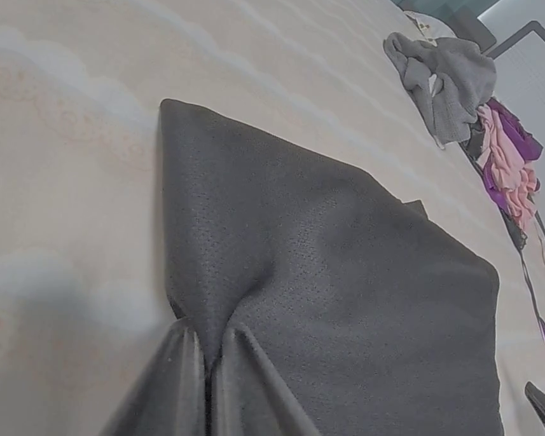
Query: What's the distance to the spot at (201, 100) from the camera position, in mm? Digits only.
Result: 151
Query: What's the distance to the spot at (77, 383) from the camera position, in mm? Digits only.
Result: 77
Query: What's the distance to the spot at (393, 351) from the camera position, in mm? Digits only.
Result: 164
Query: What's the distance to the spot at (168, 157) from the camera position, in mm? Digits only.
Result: 120
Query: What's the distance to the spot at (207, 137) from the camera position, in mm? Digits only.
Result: 128
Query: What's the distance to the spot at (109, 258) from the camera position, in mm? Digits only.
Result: 96
